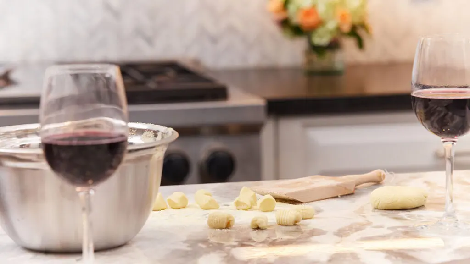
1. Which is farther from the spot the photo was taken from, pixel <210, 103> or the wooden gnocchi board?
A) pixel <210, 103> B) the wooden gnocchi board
A
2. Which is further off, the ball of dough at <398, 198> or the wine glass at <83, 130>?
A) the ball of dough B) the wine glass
A
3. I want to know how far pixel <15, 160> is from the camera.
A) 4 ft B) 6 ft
A
